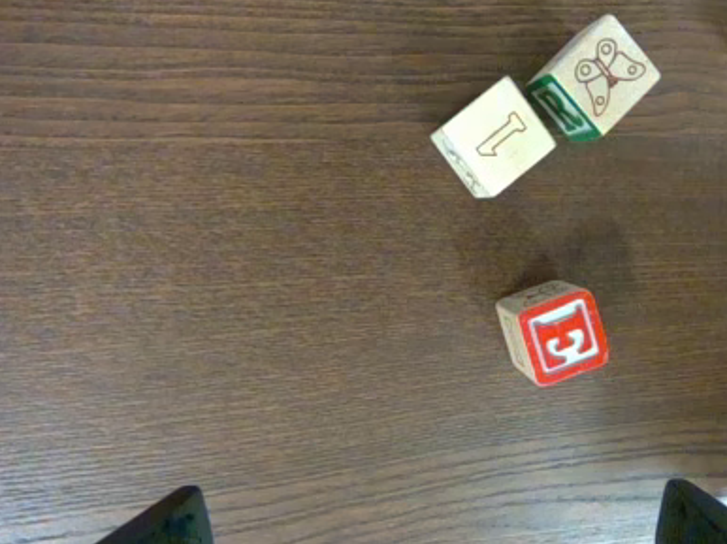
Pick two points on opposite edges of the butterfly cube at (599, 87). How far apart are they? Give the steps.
Physical size: about 3.2 cm
Endpoints: (564, 47), (624, 115)
Apparent size = sqrt((624 - 564)^2 + (115 - 47)^2) = 91 px
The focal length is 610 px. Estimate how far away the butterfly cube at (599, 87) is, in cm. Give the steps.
Depth = focal length * physical size / apparent size = 610 * 3.2 / 91 = 21.5 cm
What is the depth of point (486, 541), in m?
0.268
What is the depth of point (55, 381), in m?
0.229
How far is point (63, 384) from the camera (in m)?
0.229
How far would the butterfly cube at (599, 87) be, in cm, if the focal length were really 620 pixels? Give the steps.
Depth = focal length * physical size / apparent size = 620 * 3.2 / 91 = 21.8 cm
